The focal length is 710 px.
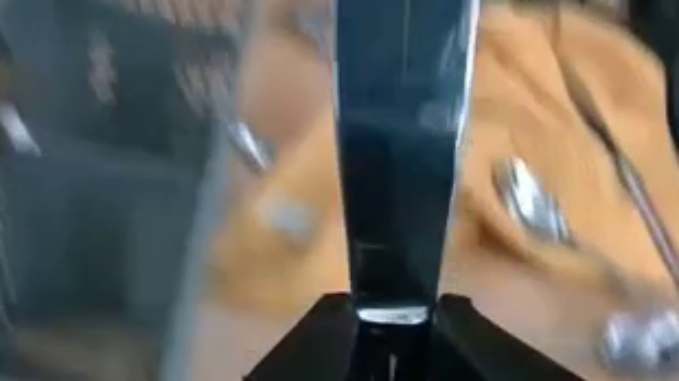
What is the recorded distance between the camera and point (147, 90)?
0.33 meters

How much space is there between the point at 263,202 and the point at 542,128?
23.2 cm

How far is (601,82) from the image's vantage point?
0.61 meters

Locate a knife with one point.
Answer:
[406, 51]

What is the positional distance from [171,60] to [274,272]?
12.6 cm

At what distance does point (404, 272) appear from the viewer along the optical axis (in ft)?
0.30

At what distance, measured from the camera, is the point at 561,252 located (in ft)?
1.55

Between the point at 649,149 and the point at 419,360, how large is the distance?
1.700 feet

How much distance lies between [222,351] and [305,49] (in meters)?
0.29

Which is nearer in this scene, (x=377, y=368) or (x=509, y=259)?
(x=377, y=368)

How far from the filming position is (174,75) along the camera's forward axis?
1.076 ft

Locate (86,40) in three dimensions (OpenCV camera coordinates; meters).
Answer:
(-0.115, -0.068, 0.317)

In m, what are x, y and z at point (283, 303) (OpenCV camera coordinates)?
(-0.030, 0.060, 0.377)

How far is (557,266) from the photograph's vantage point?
0.46 meters

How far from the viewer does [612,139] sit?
1.877 feet

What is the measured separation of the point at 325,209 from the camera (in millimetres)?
439

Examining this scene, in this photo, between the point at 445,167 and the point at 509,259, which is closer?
the point at 445,167

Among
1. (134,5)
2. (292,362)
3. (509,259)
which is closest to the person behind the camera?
(292,362)
